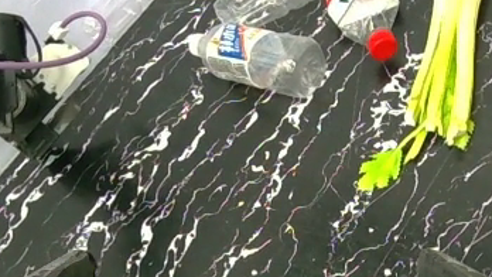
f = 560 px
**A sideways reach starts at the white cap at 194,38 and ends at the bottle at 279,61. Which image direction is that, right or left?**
right

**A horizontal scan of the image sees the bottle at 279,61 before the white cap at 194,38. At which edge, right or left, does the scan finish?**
left

